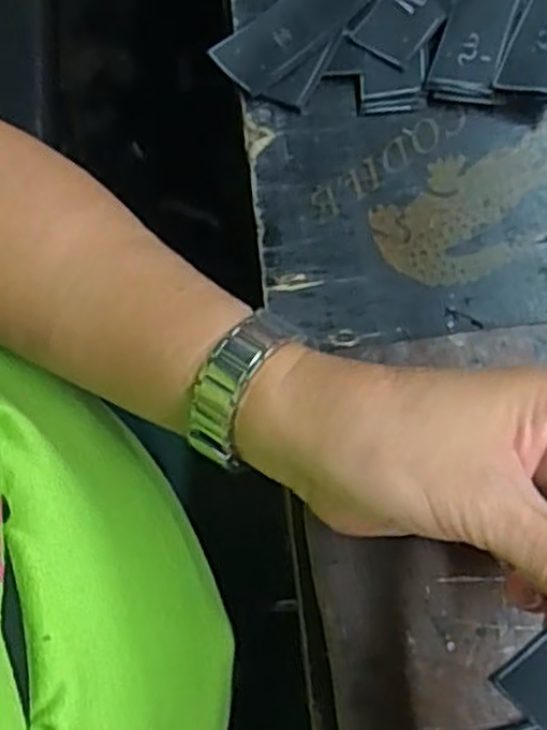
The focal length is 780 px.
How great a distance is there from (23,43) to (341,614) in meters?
0.629

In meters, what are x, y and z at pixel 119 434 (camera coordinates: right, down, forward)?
(-0.069, 0.031, 0.355)

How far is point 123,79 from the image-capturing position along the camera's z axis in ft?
3.840

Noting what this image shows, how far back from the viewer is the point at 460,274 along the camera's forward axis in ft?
1.066

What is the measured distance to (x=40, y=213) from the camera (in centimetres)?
28.7

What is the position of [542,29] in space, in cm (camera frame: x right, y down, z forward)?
(11.6, -14.4, 32.8)

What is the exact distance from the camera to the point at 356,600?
0.286 m

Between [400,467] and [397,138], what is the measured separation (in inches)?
6.81

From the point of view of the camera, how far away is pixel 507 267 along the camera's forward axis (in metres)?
0.323

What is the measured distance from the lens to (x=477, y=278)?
12.76 inches

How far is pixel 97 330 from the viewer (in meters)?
0.274

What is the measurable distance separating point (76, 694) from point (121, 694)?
0.019 m

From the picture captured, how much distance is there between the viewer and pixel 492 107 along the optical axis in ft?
1.099

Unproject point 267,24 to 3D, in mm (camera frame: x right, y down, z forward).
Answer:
(-2, -152, 345)

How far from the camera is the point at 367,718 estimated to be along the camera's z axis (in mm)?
278
